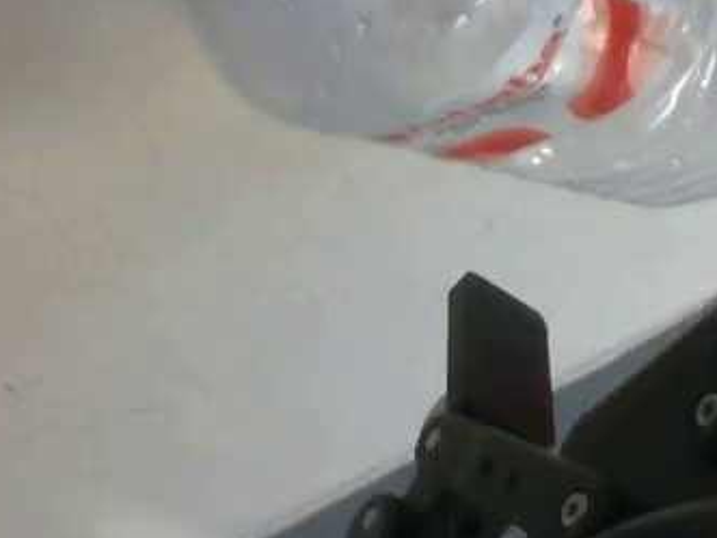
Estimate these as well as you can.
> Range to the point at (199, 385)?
46.9cm
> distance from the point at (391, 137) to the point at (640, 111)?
5.6cm
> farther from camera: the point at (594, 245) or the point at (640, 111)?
The point at (594, 245)
